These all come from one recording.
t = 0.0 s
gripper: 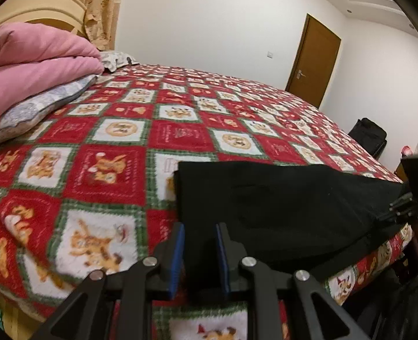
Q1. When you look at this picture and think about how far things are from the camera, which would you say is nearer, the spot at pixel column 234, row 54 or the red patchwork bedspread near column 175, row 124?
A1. red patchwork bedspread near column 175, row 124

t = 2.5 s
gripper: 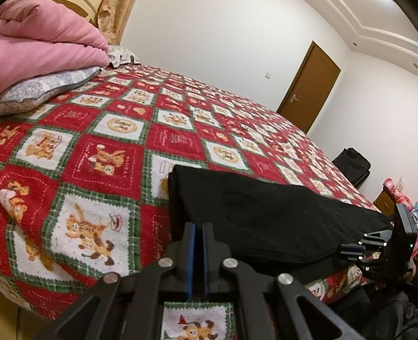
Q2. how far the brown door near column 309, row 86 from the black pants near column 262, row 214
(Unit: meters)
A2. 3.18

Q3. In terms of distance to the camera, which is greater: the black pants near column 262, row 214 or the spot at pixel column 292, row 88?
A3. spot at pixel column 292, row 88

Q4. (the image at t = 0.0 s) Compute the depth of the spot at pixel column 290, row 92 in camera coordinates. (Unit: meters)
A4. 2.49

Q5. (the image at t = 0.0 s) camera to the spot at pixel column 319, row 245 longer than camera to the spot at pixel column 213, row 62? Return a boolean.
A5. False

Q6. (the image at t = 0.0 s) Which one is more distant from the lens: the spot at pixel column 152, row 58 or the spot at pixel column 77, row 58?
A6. spot at pixel column 152, row 58

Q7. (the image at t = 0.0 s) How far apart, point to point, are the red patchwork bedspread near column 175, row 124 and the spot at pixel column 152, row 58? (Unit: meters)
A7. 2.11

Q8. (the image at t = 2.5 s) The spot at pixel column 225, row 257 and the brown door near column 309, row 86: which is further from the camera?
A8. brown door near column 309, row 86

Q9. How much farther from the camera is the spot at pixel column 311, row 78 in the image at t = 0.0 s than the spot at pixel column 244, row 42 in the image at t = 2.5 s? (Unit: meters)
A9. 0.40

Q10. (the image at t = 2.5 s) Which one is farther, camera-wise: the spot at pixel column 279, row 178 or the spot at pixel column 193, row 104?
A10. spot at pixel column 193, row 104

